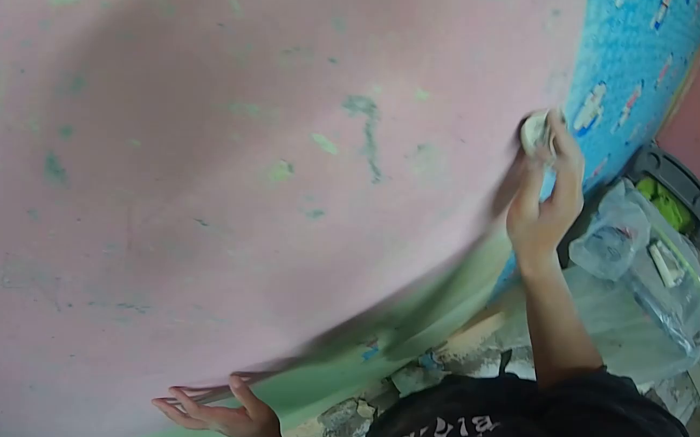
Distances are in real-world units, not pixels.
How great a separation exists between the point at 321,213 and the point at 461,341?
1413mm

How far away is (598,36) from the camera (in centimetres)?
22.1

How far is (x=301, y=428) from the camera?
4.520 feet

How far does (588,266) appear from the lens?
0.494 m

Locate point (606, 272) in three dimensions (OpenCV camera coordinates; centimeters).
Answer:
(47.0, 10.0, 46.9)

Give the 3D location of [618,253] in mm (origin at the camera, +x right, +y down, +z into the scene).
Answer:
(529, 72, 494)

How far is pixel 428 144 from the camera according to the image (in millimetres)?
225

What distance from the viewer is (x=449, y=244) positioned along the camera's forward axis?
1.326 feet

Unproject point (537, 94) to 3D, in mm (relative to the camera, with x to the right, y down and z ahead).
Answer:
(164, -108, 242)

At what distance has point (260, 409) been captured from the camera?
370 millimetres

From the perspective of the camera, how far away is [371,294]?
0.392m

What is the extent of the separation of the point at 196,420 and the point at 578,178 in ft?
1.734

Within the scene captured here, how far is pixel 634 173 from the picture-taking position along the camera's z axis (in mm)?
873

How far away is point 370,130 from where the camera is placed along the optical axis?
0.185 metres
